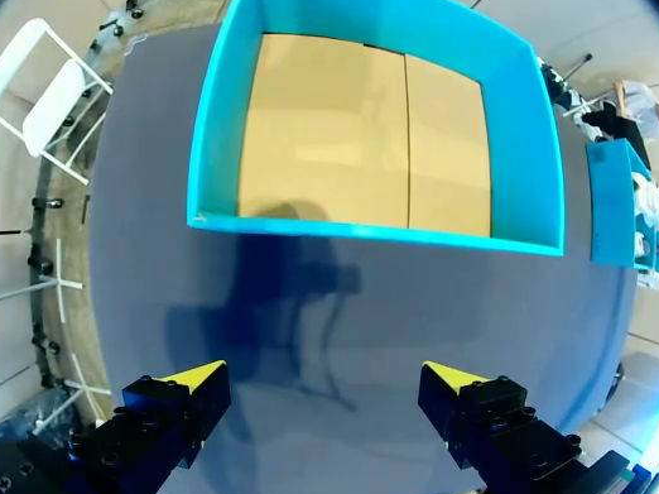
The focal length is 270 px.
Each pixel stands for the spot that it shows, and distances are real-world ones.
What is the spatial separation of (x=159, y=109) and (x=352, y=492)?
0.723 m

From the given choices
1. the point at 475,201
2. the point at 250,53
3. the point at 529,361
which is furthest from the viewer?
the point at 529,361

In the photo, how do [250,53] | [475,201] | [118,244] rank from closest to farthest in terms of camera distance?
[250,53] → [118,244] → [475,201]

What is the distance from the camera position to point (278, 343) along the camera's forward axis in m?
0.319

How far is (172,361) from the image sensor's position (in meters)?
0.298

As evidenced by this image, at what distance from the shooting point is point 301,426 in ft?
1.082

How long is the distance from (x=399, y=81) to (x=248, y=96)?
0.209 metres

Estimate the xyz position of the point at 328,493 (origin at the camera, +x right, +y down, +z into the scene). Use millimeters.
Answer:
(1, 462, 344)

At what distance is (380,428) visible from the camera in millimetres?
348

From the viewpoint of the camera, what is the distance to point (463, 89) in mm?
337

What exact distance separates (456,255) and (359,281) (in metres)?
0.148

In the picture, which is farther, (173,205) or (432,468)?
(432,468)

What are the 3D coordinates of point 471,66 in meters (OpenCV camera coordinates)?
(0.224, -0.291, 0.307)

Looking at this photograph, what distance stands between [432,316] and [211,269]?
0.302 metres

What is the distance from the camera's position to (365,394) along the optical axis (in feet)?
1.118

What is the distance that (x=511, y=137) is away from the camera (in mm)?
294

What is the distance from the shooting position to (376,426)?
13.66 inches

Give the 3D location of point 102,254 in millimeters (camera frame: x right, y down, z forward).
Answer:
(-317, 4, 275)

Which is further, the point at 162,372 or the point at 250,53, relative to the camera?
the point at 162,372

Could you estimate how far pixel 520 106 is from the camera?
0.867 ft

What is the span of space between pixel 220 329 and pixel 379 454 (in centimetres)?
34.1

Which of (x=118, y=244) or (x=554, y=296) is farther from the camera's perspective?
(x=554, y=296)

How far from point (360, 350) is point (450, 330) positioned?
0.141 meters
